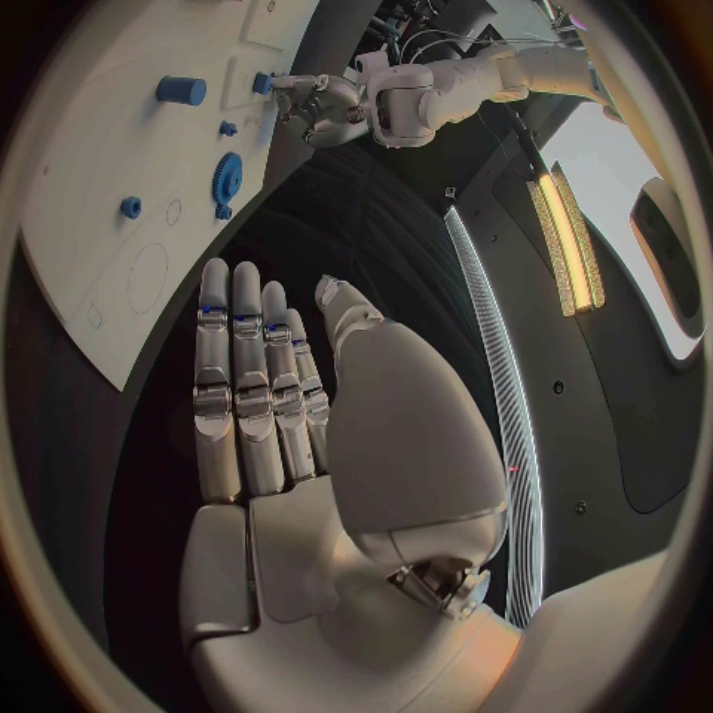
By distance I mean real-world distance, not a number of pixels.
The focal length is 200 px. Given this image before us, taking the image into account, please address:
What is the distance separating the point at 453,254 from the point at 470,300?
2.190 feet

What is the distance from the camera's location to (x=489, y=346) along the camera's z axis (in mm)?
1709

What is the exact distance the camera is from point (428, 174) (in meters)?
2.370

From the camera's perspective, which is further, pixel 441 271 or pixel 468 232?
pixel 468 232

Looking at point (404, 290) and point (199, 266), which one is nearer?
point (199, 266)

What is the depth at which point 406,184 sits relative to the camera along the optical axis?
2.372 meters

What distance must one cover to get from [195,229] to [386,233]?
130.9 cm

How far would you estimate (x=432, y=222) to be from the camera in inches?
91.38

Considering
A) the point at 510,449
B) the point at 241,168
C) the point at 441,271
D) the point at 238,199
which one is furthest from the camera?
the point at 441,271

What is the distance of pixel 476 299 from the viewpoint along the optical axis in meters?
1.996

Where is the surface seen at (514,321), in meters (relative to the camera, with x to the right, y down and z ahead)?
(1.507, -0.253, 1.467)

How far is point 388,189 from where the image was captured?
1.754 m

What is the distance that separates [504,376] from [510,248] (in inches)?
42.80

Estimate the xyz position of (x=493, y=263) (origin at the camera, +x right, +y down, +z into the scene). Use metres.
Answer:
(1.579, -0.819, 1.789)

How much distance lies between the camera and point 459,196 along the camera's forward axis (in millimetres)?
2515

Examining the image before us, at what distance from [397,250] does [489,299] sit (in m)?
1.272

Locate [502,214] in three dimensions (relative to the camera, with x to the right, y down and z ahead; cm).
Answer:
(175.2, -131.0, 169.0)

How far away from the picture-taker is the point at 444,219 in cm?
283.9

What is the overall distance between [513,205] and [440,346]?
1831 millimetres

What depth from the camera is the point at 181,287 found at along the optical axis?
228 millimetres

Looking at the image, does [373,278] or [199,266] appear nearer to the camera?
[199,266]

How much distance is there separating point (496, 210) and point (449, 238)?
86.6cm

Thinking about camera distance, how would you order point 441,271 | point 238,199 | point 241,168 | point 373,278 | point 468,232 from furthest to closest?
point 468,232 → point 441,271 → point 373,278 → point 238,199 → point 241,168
